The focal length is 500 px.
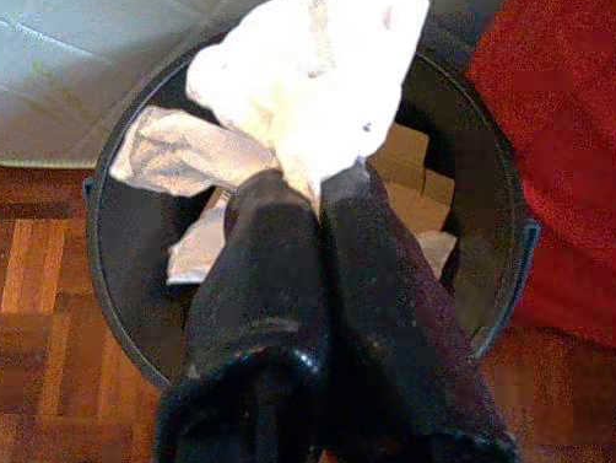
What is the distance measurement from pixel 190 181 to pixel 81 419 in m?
0.605

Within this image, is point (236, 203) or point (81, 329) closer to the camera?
point (236, 203)

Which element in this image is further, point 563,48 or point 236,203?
point 563,48

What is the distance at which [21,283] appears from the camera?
2.153 feet

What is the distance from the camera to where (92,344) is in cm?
62.5

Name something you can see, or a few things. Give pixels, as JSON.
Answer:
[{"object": "black bin", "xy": [482, 242]}]

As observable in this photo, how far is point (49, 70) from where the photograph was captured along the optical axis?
1.400 ft

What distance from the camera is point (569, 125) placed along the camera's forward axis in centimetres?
25.9

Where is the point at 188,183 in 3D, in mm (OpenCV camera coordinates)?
(-28, -11, 115)

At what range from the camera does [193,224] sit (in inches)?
18.12

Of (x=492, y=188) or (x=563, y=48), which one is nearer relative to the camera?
(x=563, y=48)

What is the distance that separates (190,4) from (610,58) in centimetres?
27.1

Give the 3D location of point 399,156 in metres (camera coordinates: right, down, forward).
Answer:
(0.075, -0.062, 0.411)

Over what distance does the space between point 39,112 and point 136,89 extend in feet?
0.402

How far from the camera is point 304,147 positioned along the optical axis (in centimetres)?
8.1

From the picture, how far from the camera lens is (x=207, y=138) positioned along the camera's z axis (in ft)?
0.331

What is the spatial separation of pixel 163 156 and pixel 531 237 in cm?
27.4

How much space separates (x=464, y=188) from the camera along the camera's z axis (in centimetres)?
37.6
